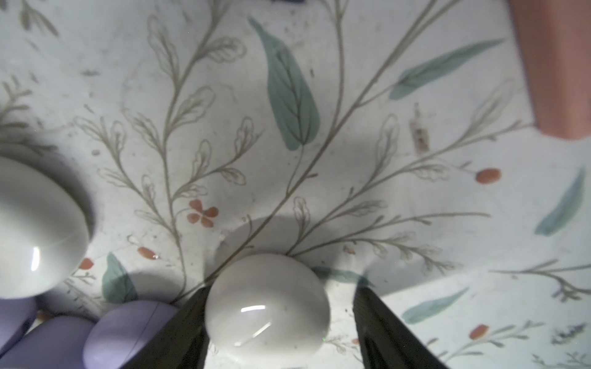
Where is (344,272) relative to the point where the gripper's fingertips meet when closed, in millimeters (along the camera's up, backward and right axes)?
(14, 5, 24)

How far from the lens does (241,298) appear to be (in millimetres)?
75

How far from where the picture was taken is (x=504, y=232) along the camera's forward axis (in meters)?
0.079

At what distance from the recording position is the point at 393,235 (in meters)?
0.081

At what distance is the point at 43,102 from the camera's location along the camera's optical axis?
2.53 inches

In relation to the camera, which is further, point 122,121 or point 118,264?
point 118,264

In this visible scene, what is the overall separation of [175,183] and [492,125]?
0.105 meters

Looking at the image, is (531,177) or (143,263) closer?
(531,177)

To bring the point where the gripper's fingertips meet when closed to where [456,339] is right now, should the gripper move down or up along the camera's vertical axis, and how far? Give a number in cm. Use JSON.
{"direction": "down", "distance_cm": 2.5}

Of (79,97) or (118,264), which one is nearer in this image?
(79,97)

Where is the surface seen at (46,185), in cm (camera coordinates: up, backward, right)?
(-0.1, -6.8, -7.9)

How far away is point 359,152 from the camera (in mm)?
68

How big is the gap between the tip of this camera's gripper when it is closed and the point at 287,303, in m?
0.023

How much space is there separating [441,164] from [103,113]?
0.111m

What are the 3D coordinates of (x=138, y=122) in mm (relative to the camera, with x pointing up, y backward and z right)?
(17, -66, -47)

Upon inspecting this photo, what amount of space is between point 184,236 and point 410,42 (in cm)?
9.8

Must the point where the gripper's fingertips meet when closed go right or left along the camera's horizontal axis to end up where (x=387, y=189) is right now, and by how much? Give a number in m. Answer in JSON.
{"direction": "right", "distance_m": 0.035}

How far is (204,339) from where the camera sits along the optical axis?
85mm

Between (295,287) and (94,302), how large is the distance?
105 mm

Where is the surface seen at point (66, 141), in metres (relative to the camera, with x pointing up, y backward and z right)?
(0.012, -0.069, -0.074)

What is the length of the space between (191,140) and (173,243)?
0.043m

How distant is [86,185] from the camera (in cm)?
7.6

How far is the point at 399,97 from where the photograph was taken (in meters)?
0.061

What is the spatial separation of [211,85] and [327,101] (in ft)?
0.113

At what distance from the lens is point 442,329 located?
0.104m
